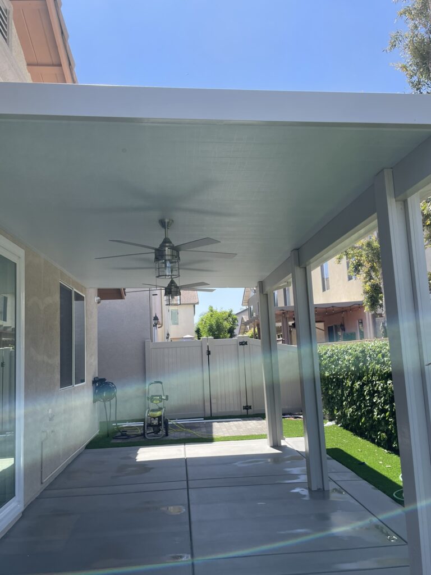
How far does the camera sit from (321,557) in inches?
144

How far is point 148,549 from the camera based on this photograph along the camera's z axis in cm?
392

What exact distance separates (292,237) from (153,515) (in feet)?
10.7

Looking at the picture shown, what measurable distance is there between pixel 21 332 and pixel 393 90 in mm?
10084

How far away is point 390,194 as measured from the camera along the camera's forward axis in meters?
3.27

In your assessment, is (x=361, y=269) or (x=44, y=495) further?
(x=361, y=269)

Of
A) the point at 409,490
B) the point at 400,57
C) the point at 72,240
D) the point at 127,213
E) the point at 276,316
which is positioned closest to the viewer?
the point at 409,490

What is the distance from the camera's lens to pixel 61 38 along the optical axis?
7359 millimetres

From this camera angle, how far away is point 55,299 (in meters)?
6.57

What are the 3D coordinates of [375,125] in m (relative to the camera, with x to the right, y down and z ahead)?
(0.91, -0.92, 2.67)

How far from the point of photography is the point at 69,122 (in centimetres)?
256

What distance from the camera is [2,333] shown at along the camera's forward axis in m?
4.49

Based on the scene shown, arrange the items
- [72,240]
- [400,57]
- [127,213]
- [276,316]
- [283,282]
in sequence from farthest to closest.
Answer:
[276,316] → [400,57] → [283,282] → [72,240] → [127,213]

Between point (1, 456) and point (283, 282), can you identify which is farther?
point (283, 282)

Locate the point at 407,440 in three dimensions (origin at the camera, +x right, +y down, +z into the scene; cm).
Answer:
(122, 97, 299)

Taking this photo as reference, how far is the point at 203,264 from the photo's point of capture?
6762 millimetres

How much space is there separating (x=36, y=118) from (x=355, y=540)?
3.93 metres

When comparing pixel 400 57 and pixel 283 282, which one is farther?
pixel 400 57

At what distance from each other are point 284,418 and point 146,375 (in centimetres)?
338

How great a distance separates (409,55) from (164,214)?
31.4ft

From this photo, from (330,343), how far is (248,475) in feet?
17.0

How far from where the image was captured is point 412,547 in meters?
2.95

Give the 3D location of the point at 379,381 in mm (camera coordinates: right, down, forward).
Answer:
(2374, 1359, 6789)
